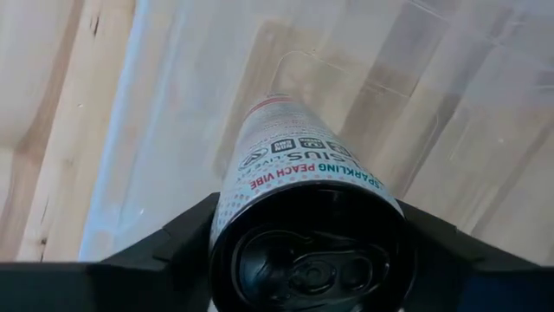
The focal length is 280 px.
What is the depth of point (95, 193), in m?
0.247
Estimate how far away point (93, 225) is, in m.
0.255
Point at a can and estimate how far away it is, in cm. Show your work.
Location: (312, 250)
Endpoints: (219, 202), (396, 202)
Size in the image = 396 - 219 = 177 px
Real size ~ 5.0 cm
Distance from the camera = focal length * real size / size in the image = 280 * 5.0 / 177 = 7.9 cm
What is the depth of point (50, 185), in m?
0.242
